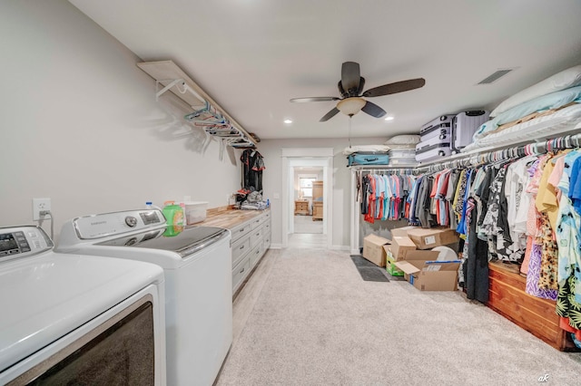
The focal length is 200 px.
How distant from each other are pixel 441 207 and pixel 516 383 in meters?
1.85

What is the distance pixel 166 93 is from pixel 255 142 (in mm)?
2144

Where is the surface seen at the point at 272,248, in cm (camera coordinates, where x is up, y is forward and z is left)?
(-119, 419, 38)

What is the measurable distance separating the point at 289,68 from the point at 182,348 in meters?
2.10

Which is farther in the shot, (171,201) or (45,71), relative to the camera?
(171,201)

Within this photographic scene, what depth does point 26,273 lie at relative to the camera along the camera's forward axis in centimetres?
73

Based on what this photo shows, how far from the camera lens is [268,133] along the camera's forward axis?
3775 mm

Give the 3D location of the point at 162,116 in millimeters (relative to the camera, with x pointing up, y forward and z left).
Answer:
(726, 1853, 1215)

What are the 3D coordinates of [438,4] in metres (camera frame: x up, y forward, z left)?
(1.12, 1.16, -0.88)

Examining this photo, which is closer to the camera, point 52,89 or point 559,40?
point 52,89

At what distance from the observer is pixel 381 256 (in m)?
3.15

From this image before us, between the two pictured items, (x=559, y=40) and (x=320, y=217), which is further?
(x=320, y=217)

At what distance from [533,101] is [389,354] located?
249cm

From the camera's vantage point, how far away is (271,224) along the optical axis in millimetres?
4262

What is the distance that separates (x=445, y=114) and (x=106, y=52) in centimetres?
377

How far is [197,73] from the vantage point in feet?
6.04

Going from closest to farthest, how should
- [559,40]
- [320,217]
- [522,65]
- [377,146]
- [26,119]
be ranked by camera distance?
1. [26,119]
2. [559,40]
3. [522,65]
4. [377,146]
5. [320,217]

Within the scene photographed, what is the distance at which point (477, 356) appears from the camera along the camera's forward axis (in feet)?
4.83

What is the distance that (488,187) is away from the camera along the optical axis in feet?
6.60

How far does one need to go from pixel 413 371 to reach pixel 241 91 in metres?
2.86

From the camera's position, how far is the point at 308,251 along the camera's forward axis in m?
3.99

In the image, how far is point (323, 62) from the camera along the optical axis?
169 centimetres

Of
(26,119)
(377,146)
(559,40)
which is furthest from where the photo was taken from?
(377,146)
